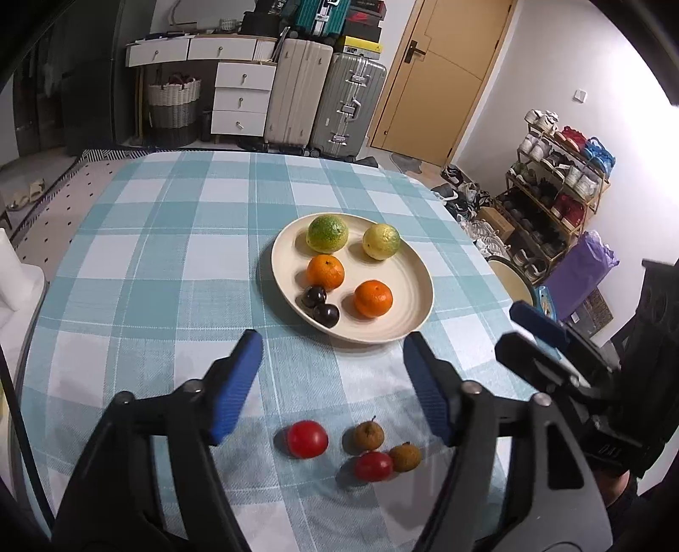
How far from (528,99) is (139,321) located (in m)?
2.86

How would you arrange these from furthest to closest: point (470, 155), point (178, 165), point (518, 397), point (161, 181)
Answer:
point (470, 155)
point (178, 165)
point (161, 181)
point (518, 397)

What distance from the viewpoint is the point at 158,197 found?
372 mm

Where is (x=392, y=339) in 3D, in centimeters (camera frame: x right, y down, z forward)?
(6.4, 8.0, 27.2)

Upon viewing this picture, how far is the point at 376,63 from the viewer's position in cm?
132.7

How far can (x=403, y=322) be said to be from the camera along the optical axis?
319 millimetres

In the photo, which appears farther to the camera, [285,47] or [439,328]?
[285,47]

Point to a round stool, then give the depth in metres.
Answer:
(511, 280), 0.894 metres

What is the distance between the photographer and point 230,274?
12.21 inches

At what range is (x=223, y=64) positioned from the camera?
113.5 centimetres

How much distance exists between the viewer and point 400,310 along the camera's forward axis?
0.34 m

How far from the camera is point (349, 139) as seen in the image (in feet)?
5.65

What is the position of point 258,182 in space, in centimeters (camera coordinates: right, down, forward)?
(-14.4, -16.2, 47.3)

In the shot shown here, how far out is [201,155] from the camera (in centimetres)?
50.2

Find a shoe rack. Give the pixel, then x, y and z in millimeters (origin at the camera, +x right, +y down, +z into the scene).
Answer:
(552, 191), at (1575, -534, 1324)

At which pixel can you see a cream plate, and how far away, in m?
(407, 271), 0.388 m

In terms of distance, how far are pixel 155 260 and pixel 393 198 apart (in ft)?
1.61

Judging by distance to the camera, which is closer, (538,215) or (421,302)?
(421,302)

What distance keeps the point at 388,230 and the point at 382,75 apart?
160.3 centimetres

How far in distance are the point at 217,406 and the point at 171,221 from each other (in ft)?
1.20
